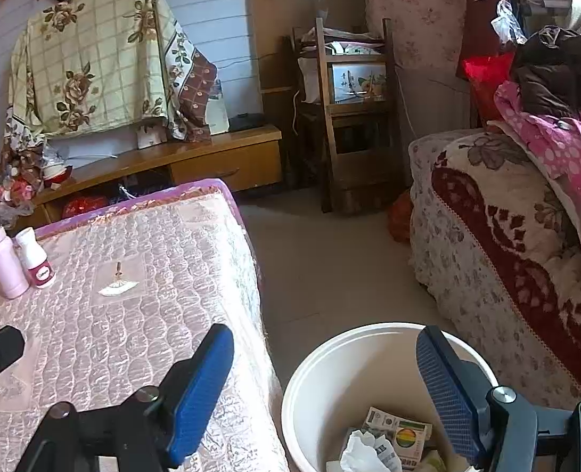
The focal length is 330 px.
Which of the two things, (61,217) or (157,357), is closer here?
(157,357)

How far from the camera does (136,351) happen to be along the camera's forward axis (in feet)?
1.099

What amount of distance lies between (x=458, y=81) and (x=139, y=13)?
1583 mm

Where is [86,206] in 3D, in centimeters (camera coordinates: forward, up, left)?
(138.9, 14.5, 101.7)

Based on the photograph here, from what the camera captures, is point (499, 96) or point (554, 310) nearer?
point (554, 310)

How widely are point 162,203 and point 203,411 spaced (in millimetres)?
715

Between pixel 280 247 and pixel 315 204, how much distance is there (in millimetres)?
411

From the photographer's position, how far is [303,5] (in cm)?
147.7

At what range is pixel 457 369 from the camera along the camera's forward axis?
0.081 metres

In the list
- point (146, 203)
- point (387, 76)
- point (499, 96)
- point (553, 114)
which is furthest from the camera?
point (387, 76)

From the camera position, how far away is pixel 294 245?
1.367 metres

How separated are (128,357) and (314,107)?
1338 millimetres

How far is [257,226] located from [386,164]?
67.0 centimetres

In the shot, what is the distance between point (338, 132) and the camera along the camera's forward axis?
56.39 inches

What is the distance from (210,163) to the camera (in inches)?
58.36

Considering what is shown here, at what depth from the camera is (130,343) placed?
345 millimetres

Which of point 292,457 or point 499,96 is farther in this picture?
point 499,96

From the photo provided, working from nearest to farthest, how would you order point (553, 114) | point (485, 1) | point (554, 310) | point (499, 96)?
point (554, 310), point (553, 114), point (499, 96), point (485, 1)

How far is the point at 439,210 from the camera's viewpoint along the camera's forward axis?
2.509 feet

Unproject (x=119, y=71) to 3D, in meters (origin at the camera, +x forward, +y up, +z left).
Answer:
(1.317, 0.808, 0.871)

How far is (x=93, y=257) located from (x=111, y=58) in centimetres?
127.0

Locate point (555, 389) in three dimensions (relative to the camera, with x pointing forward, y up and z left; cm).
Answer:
(39.2, -27.8, -46.7)

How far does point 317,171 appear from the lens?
5.072ft
